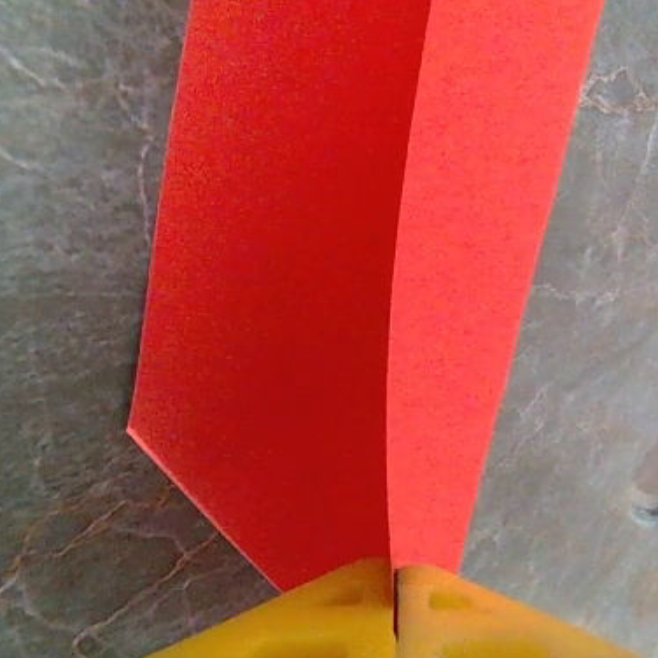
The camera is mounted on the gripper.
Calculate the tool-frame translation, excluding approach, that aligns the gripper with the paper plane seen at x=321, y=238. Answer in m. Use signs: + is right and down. (-0.013, -0.043)
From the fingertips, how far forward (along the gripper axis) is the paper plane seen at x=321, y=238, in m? 0.025
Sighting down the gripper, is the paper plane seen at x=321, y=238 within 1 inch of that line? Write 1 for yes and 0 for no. 0
